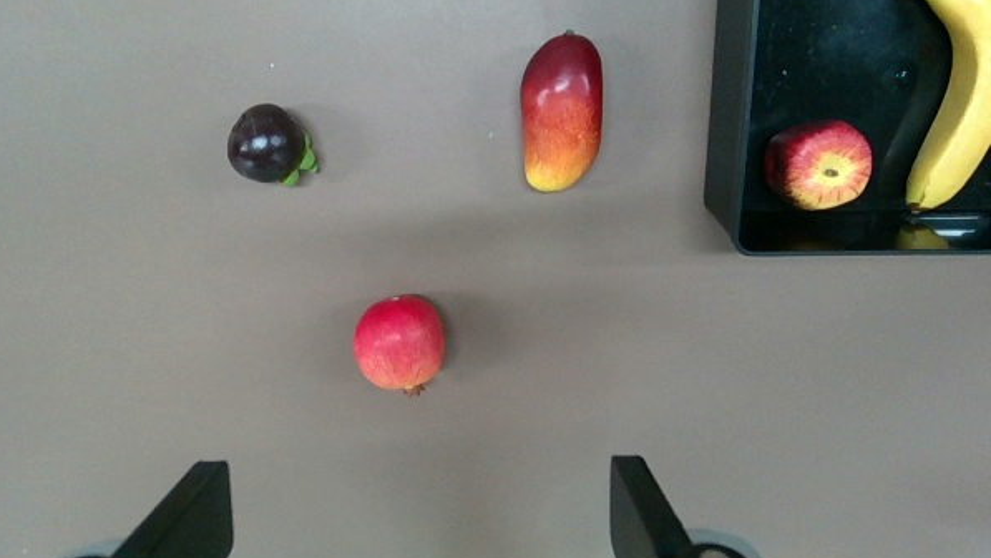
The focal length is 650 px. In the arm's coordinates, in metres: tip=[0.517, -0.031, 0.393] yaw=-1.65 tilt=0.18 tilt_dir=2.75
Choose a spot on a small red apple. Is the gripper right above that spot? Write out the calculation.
Small red apple: at (819, 160)
Spot straight below the gripper: (478, 184)
Gap right in the image ≈ 0.256 m
Gap up in the image ≈ 0.027 m
Image right, in the arm's axes = (cos(yaw), sin(yaw)) = (cos(-1.65), sin(-1.65)) = (-0.079, -0.997)
Image up, in the arm's axes = (-sin(yaw), cos(yaw)) = (0.997, -0.079)
Move = gap right × image right + gap up × image up = 0.256 × (-0.079, -0.997) + 0.027 × (0.997, -0.079) = (0.007, -0.257) m
Target = tip + move = (0.517, -0.031) + (0.007, -0.257) = (0.524, -0.288) m
Distance to move = √(0.007² + (-0.257)²) = 0.257 m
Lined up (within 0.02 m)? 0.257 ≥ 0.02, so no
